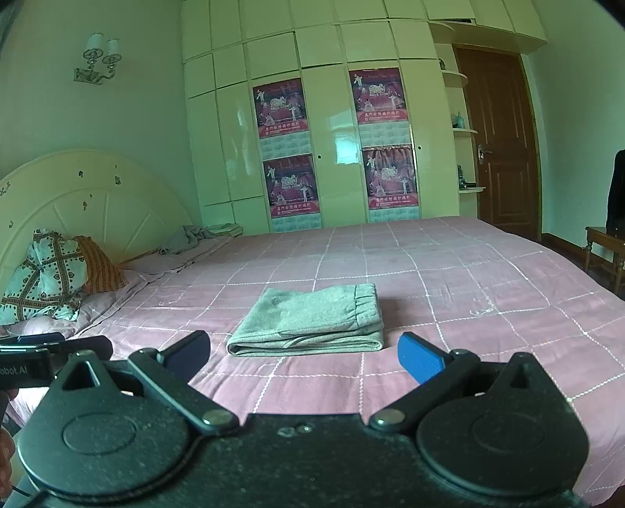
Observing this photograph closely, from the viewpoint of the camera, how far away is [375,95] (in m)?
1.703

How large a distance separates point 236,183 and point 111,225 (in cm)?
98.5

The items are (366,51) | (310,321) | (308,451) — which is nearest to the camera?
(308,451)

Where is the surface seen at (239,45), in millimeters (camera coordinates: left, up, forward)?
(476, 1596, 1657)

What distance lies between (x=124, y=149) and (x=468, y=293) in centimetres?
164.8

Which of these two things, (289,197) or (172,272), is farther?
(289,197)

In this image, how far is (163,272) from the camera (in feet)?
3.644

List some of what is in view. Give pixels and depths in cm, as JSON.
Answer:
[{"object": "brown door", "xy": [500, 144], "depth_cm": 195.2}, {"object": "cream wardrobe", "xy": [332, 129], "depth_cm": 181.4}, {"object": "headboard", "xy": [90, 195], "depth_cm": 105.2}, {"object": "crumpled grey cloth", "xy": [187, 236], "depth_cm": 147.6}]

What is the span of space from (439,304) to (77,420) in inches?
24.85

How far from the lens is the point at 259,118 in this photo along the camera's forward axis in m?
1.829

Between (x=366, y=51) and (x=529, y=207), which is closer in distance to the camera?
(x=366, y=51)

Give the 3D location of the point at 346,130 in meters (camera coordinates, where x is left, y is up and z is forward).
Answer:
(-0.276, 0.899, 1.807)

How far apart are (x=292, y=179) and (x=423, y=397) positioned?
198.3 cm

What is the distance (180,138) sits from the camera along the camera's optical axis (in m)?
1.771

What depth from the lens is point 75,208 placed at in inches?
38.03

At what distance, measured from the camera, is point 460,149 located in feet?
6.156

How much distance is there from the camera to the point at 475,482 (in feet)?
0.111

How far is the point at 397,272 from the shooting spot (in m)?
0.789
